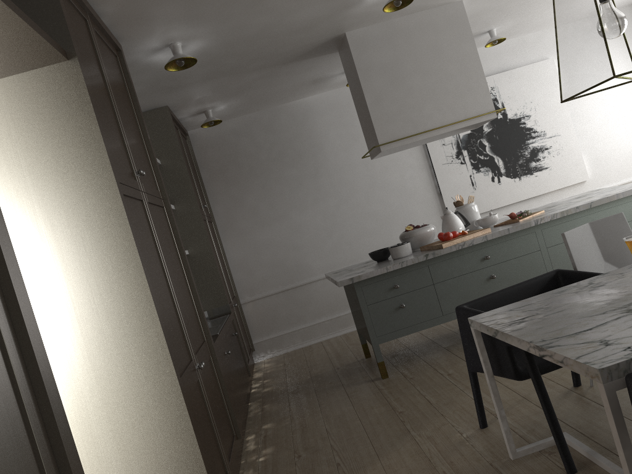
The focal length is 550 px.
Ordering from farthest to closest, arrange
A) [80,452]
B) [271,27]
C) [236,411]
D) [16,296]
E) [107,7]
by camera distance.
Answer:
[271,27]
[236,411]
[107,7]
[80,452]
[16,296]

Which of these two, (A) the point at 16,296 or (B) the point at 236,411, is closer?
(A) the point at 16,296

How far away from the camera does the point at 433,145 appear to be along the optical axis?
5.55 metres

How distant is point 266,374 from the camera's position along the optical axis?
4.77 metres

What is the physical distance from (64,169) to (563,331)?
1.76 m

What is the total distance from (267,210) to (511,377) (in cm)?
365

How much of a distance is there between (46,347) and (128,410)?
37 centimetres

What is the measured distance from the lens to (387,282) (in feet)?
12.0

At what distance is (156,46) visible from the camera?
3.17 metres

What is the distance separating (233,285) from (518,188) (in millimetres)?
3052

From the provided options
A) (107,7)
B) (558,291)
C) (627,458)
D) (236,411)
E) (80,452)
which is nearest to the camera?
(627,458)

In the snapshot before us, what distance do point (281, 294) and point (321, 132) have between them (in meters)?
1.67

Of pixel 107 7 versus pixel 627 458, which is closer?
pixel 627 458

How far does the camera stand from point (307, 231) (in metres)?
5.48

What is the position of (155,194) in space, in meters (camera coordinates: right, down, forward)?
(-0.82, -0.22, 2.79)

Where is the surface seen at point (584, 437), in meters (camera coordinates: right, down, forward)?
(1.05, 0.79, 2.15)

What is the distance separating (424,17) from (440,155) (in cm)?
183

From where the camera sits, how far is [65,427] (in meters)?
1.03

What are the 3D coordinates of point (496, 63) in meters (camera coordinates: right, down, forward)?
(1.86, -1.79, 5.65)

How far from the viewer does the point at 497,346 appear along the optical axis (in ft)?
7.03

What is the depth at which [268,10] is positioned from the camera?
315 centimetres

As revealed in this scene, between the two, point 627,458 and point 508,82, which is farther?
point 508,82

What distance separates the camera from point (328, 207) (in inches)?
216
